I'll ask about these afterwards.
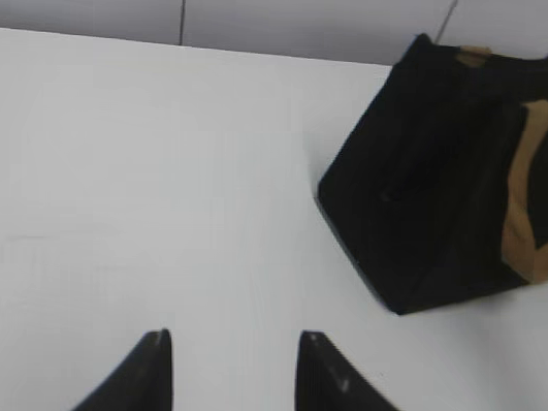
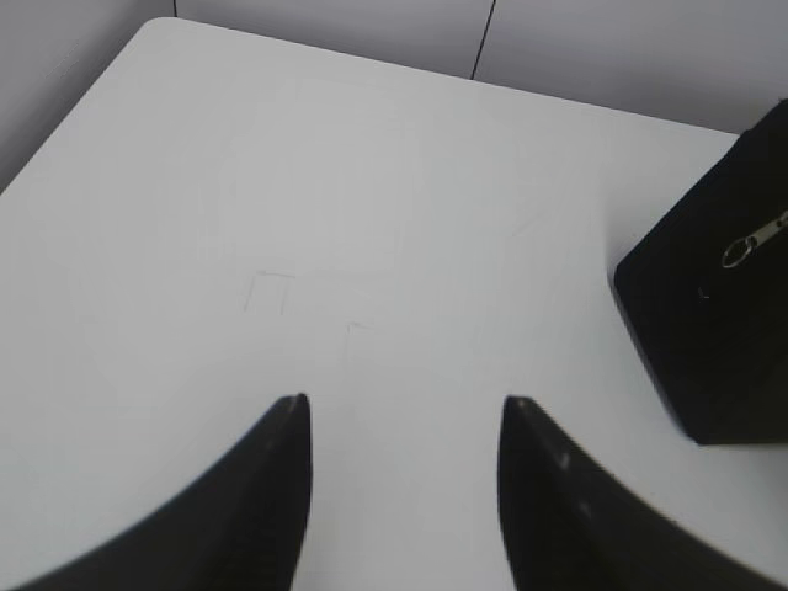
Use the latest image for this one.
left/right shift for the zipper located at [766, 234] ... right: 19.8cm
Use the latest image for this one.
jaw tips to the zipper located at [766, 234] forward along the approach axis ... 22.0cm
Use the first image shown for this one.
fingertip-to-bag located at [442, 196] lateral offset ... right: 13.8cm
